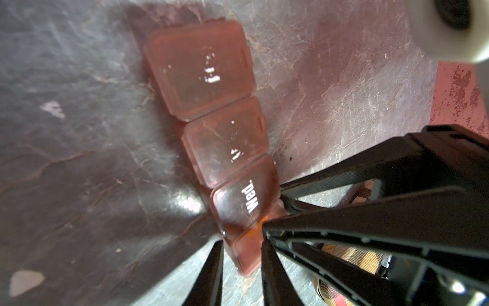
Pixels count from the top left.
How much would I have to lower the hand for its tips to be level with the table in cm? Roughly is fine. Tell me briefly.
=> The drop is 2 centimeters.
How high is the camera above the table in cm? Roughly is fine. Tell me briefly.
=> It's 9 centimeters up.
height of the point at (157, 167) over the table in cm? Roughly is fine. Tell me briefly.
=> It's 0 centimeters up.
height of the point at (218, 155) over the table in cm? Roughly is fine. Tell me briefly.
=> It's 2 centimeters up.
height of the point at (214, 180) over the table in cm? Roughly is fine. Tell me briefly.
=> It's 2 centimeters up.
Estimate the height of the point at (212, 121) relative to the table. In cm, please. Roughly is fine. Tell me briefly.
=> It's 2 centimeters up.
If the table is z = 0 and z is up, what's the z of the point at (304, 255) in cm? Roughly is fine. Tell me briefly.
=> Its height is 4 centimeters.
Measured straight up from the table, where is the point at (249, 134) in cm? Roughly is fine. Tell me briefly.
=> Its height is 2 centimeters.
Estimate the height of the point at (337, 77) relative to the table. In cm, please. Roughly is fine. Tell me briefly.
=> It's 0 centimeters up.
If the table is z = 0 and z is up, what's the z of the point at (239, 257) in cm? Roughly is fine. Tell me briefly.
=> It's 2 centimeters up.
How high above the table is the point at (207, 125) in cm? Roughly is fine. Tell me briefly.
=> It's 2 centimeters up.
